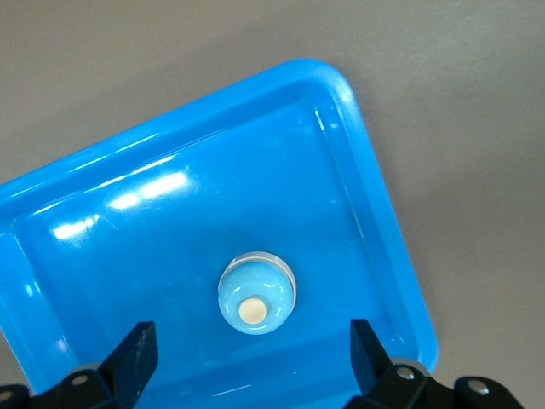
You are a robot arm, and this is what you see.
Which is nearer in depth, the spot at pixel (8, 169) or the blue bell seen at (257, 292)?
The blue bell seen at (257, 292).
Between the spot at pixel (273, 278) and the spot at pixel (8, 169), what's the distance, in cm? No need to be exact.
25 centimeters.
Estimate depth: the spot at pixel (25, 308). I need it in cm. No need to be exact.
28 centimeters.
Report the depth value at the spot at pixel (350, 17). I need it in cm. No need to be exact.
24 centimeters.
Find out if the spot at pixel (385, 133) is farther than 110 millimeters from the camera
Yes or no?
Yes.
